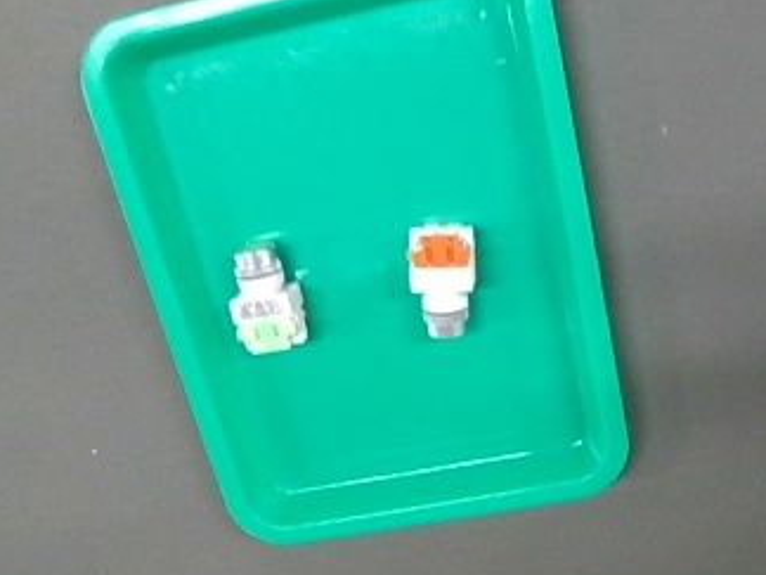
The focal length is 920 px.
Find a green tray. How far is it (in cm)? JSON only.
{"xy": [322, 112], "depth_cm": 53.2}
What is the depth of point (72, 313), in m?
0.586
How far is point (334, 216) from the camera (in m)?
0.554
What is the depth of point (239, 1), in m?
0.497
